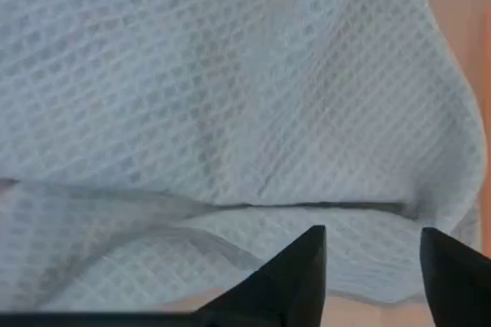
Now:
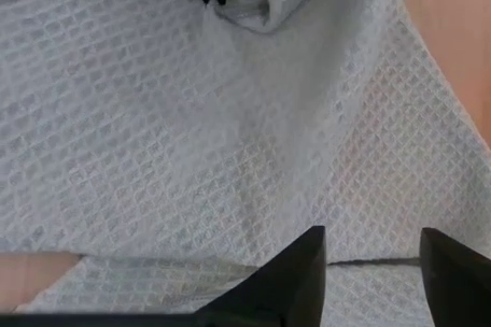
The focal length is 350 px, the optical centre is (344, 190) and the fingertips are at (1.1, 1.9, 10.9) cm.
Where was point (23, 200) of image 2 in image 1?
out of view
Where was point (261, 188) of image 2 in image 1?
[221, 118]
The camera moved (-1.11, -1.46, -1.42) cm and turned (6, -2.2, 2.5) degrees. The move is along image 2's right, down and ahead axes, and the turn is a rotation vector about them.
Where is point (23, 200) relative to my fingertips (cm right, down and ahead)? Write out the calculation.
Same point in image 1: out of view, so can't triangulate
Depth ≈ 17.1 cm
Right of the camera ≈ -15.9 cm
Down from the camera ≈ 0.5 cm
From the fingertips = (right, down, depth) - fingertips = (-15.9, 0.5, 17.1) - (1.1, 1.9, 10.9) = (-17.0, -1.4, 6.2) cm
Would the fingertips close on that exact spot? no
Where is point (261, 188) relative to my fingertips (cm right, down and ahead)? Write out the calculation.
Same point in image 1: (221, 118)
Lens distortion: small
With the camera's turn undone = (221, 118) rotated by (-6, 2.2, -2.5) degrees = (235, 161)
Shift in y = 161 - 188 = -27 px
Pixels from centre = 161 - 190 = -29 px
Depth = (focal length × move down - pixels from centre × move ahead) / shift = (350 × (-1.46) - (-29) × (-1.42)) / (-27) = (-511 - 41.18) / (-27) = -552.18 / (-27) = 20.5 cm
Right of the camera = (x - centre x) × depth / focal length = (261 - 344) × 20.5 / 350 = -4.9 cm
Down from the camera = (y - centre y) × depth / focal length = (188 - 190) × 20.5 / 350 = -0.1 cm
From the fingertips = (right, down, depth) - fingertips = (-4.9, -0.1, 20.5) - (1.1, 1.9, 10.9) = (-6.0, -2.0, 9.6) cm
Would the fingertips close on that exact spot? no
